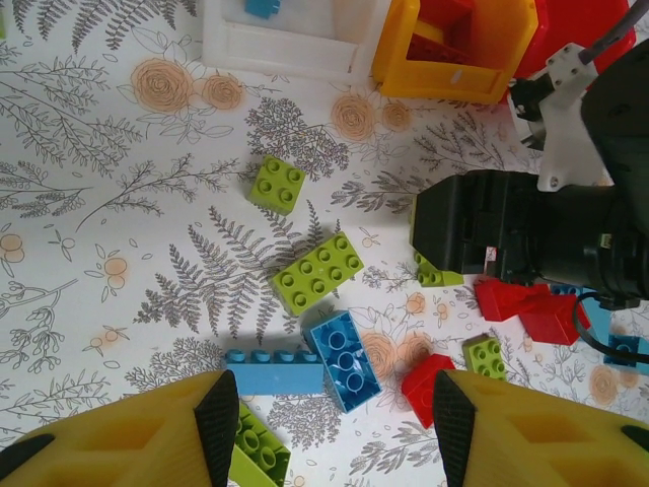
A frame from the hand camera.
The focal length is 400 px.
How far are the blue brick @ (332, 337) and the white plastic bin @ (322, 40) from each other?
The distance is about 0.210 m.
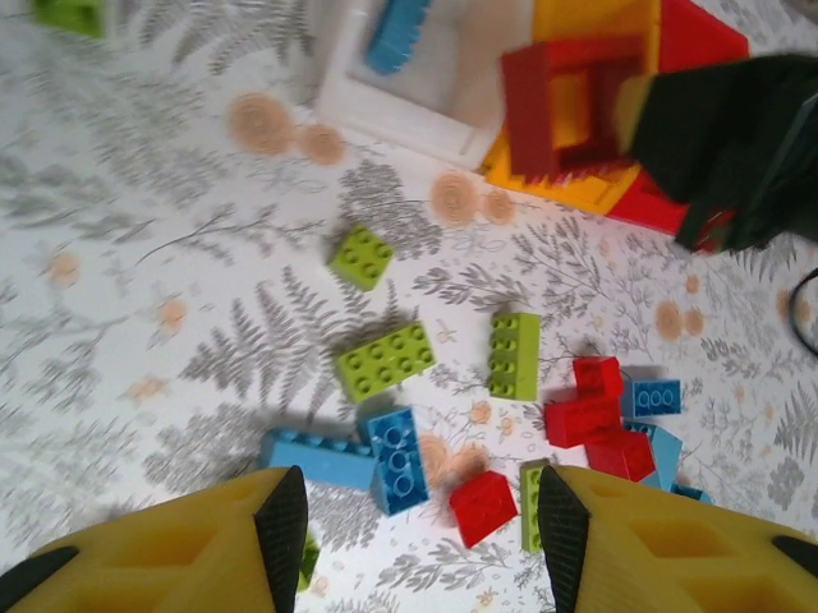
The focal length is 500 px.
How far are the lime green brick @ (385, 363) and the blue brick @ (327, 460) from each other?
The distance is about 0.070 m.
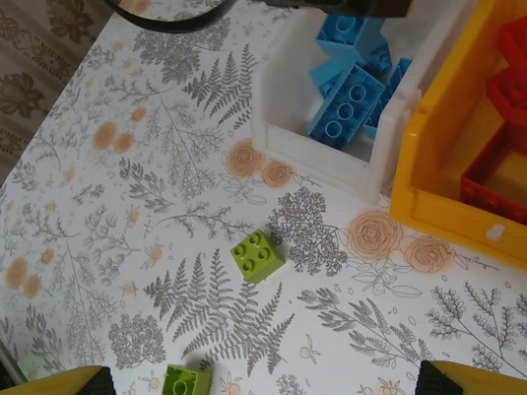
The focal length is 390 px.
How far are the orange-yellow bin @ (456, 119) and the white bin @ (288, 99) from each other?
The distance is about 0.133 m.
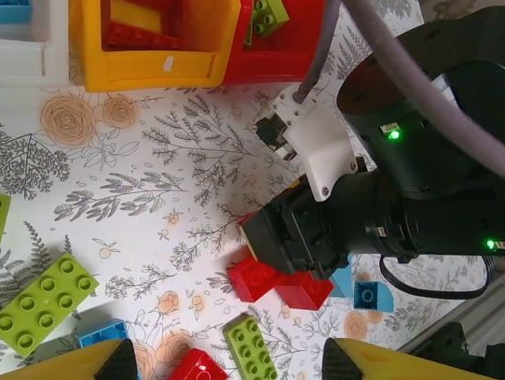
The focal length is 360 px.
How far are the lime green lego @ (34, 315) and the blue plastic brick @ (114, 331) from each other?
The distance is about 0.054 m.
